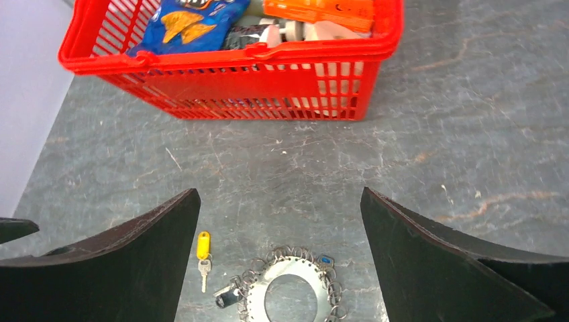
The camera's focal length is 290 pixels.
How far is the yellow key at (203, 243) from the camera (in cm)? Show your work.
Physical size ≈ 4.8 cm
Edges: (203, 231), (203, 259)
Size in pixels = 259 − 231 = 28 px
Distance = focal length × physical size ÷ size in pixels = 290 × 4.8 ÷ 28 = 49.7 cm
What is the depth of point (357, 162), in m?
0.49
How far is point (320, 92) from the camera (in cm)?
41.5
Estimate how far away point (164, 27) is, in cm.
47.1
